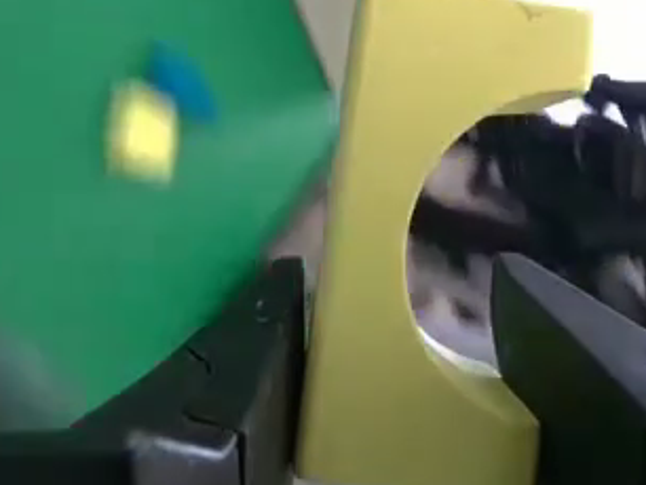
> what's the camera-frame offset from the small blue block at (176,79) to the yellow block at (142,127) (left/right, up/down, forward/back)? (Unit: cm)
Left by 1.2cm, then down by 2.6cm, then back by 1.8cm.
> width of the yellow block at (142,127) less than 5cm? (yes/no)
Yes.
